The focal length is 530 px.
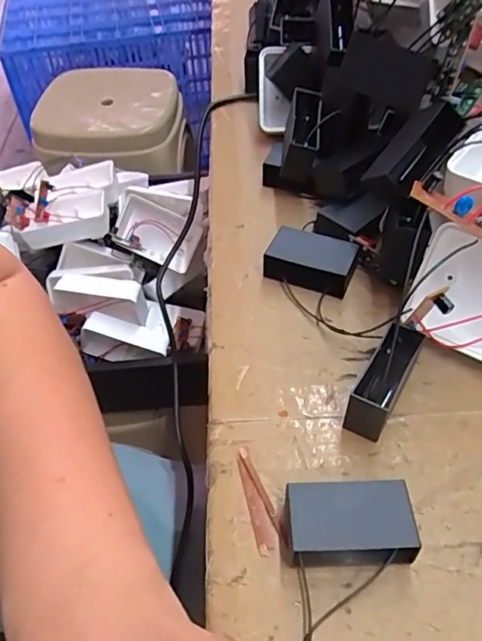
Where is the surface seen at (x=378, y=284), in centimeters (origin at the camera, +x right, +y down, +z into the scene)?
(8.0, -2.0, 30.7)

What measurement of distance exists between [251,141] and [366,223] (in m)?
0.147

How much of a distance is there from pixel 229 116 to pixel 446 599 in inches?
15.12

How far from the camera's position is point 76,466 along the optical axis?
7.86 inches

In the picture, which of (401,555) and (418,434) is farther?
(418,434)

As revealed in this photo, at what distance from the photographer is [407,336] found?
252mm

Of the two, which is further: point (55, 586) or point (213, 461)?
point (213, 461)

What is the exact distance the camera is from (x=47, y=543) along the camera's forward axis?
0.561 feet

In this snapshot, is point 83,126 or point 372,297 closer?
point 372,297

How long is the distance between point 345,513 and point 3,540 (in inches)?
4.93

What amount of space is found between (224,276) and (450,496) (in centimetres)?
16.9

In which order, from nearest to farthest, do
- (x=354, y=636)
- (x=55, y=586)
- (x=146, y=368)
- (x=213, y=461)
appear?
(x=55, y=586), (x=354, y=636), (x=213, y=461), (x=146, y=368)

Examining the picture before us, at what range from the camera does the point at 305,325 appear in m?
0.288

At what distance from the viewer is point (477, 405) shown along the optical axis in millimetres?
249

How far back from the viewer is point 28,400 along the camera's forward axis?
0.221 meters

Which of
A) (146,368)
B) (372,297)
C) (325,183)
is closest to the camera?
(372,297)

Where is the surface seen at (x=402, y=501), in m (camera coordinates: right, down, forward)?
(0.064, 0.072, 0.202)

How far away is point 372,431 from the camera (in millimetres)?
239

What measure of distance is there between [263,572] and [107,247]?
0.465 meters

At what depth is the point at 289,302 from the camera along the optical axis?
0.302m

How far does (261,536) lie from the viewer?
8.30 inches

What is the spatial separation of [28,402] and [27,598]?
0.082 metres

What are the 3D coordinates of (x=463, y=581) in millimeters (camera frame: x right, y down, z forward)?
(87, 103, 198)
